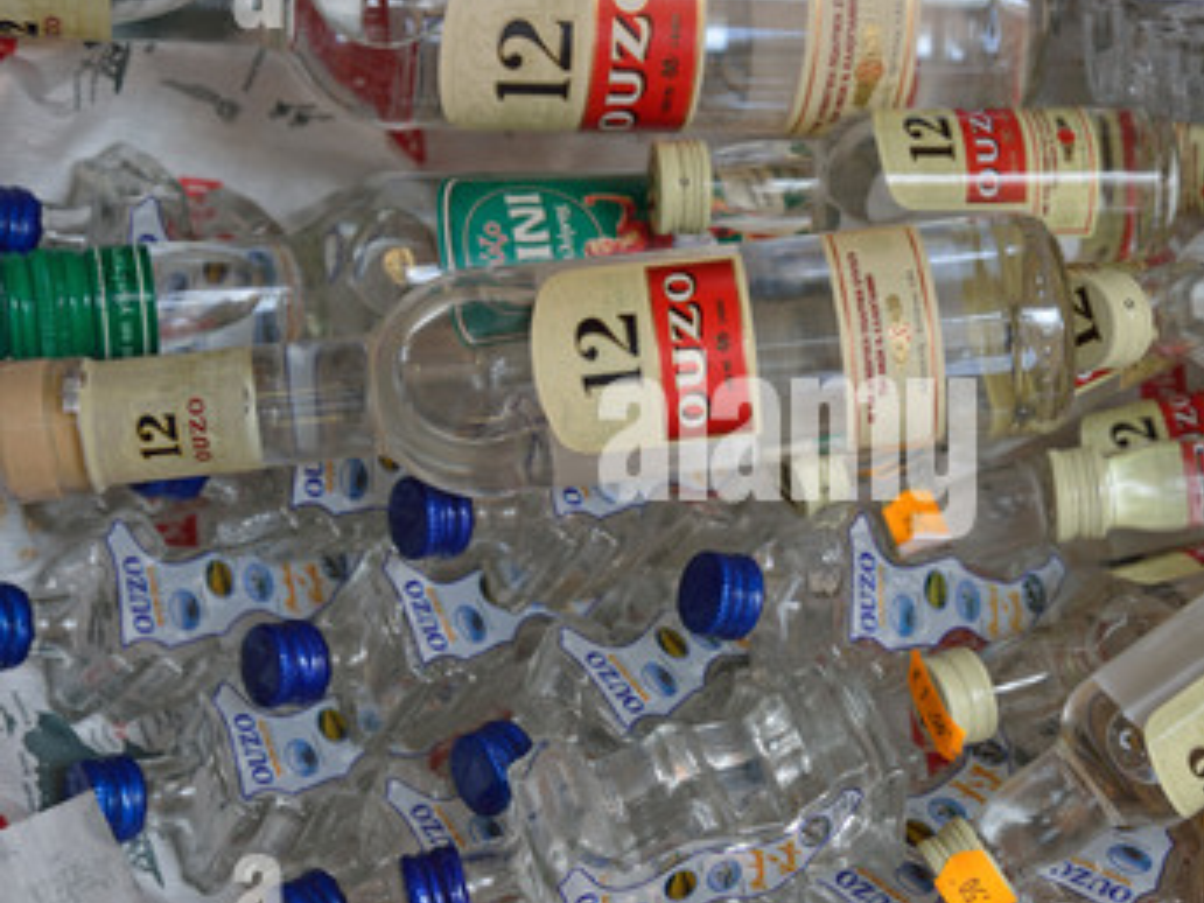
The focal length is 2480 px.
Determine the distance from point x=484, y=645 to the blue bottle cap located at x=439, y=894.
About 6.8 cm.
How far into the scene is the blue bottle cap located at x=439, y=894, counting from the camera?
Roughly 45.8 cm from the viewpoint.
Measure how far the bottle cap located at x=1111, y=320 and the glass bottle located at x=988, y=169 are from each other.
Just about 4.1 cm.
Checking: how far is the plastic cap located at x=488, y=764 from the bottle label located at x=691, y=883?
Around 4.6 cm, point to point.
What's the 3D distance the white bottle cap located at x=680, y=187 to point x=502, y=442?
Straight line: 6.8 cm.
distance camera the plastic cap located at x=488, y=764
I'd estimate 47.5 cm.
